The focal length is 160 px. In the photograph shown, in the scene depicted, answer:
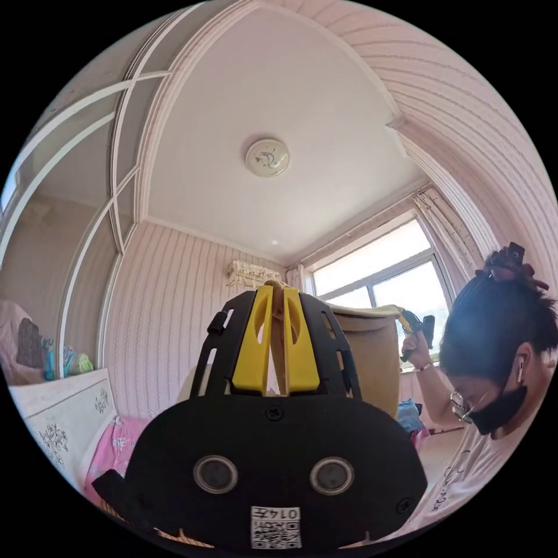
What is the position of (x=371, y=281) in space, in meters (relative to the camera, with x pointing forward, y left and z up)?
(2.701, -1.615, 0.070)

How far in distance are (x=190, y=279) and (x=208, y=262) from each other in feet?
1.338

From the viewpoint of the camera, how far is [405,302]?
2232mm

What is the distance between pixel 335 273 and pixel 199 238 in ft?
8.574

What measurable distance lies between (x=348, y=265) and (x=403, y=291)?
3.834ft

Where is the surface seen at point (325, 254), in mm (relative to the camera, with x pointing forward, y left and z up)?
(3114, -857, 599)

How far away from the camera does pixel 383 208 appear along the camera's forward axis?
234.5cm

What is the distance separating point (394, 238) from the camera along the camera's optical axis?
100.35 inches

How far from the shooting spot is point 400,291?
2324mm

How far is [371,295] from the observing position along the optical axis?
264.6 cm

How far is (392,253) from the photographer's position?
2.541 meters

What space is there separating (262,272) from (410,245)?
105.75 inches

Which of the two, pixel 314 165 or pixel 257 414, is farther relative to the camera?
pixel 314 165

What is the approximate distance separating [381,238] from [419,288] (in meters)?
1.178

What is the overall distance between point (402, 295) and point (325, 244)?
5.534 feet

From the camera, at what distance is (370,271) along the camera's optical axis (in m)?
2.772

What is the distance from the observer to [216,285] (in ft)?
7.562

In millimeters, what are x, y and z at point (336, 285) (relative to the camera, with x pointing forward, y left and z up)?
(3153, -1101, -3)

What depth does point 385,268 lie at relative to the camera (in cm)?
259.5
